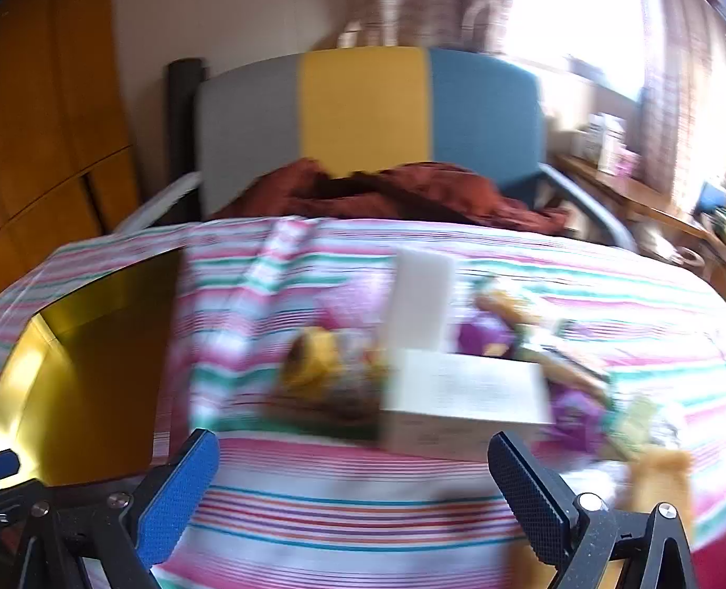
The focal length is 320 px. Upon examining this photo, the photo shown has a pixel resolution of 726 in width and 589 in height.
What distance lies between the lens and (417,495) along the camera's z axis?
171 mm

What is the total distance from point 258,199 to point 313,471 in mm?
541

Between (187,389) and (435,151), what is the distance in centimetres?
90.9

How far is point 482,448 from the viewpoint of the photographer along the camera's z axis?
17.8 centimetres

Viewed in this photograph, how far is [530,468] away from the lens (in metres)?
0.076

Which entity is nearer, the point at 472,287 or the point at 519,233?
the point at 472,287

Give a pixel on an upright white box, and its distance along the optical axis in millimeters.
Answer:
[420, 300], 244 millimeters

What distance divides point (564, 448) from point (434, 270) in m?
0.167

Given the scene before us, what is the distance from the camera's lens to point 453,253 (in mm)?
404

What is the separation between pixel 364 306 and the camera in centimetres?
28.4

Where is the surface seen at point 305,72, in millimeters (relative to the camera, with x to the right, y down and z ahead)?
(-168, -697, 814)

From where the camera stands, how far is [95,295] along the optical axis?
315mm

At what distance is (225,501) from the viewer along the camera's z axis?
0.535 feet

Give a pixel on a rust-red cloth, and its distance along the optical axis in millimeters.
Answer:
(407, 190), 558 millimeters

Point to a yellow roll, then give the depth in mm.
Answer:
[313, 363], 195 mm

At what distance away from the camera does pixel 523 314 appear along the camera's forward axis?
28.7 centimetres

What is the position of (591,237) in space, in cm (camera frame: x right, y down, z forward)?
(56.8, -16.2, 65.1)

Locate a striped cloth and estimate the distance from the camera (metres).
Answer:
[355,557], 0.138 metres

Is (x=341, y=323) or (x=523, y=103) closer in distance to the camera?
(x=341, y=323)

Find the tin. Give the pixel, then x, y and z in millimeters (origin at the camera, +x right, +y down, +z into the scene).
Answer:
(87, 368), at (-310, 71, 258)

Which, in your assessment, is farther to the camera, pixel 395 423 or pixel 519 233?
pixel 519 233

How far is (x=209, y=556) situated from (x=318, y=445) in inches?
4.32

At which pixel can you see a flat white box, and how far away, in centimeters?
[465,405], 17.0 centimeters
